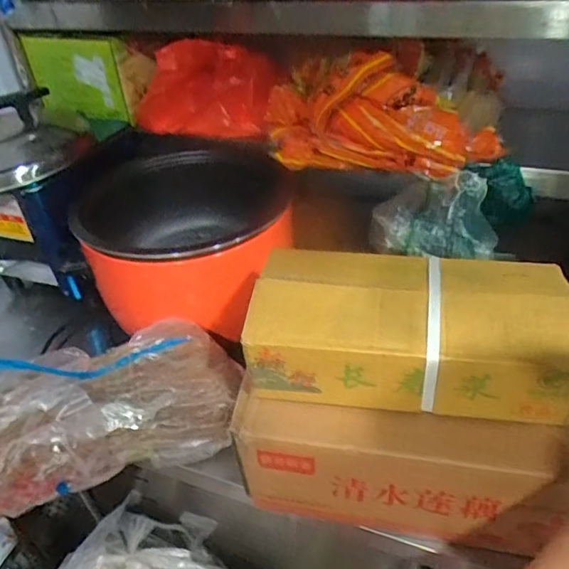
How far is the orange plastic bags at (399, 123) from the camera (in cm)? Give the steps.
Opposite edges: (268, 103), (499, 117)
True size ≈ 39.1 cm
Size in pixels = sqrt((499 - 268)^2 + (117 - 103)^2) = 231 px
Focal length ≈ 520 px
Depth = focal length * true size / size in pixels = 520 * 39.1 / 231 = 88.0 cm
